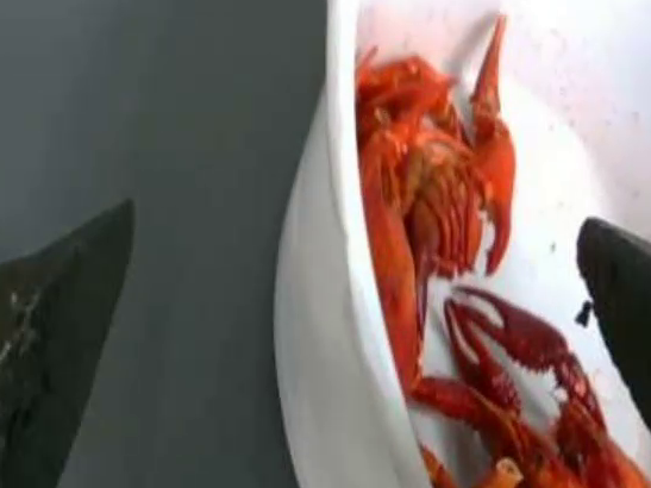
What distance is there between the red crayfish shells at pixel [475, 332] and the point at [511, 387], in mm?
17 mm
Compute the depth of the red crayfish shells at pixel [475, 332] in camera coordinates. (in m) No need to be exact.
0.19 m
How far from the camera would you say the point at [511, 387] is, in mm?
184 mm
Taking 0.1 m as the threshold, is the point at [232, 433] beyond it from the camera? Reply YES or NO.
YES
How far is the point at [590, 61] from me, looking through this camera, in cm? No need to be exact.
24 cm
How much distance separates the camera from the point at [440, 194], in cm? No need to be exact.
18 cm
